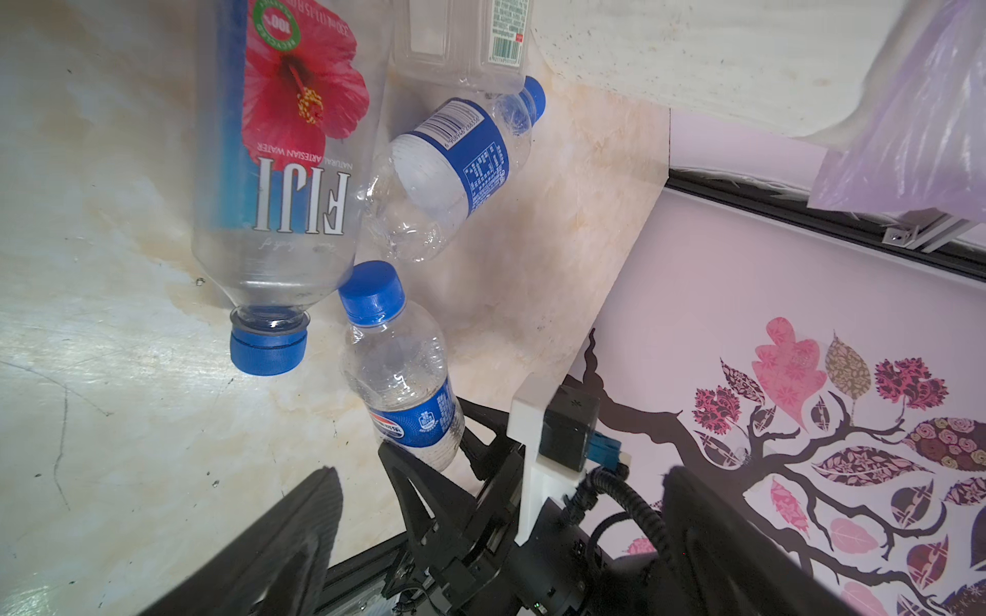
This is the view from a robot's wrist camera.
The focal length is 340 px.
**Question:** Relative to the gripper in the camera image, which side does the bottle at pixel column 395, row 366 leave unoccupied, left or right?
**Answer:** right

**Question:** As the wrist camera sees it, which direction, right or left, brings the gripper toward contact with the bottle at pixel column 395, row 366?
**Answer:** left

